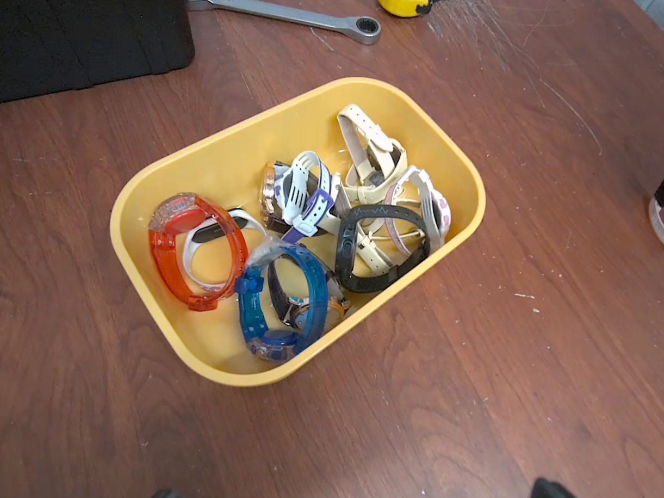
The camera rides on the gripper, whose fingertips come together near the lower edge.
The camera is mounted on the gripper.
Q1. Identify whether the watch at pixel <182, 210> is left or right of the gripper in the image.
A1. Left.

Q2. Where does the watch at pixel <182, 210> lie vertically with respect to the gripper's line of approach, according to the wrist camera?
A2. Up 17 millimeters.

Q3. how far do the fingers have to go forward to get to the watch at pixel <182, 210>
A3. 183 millimeters.

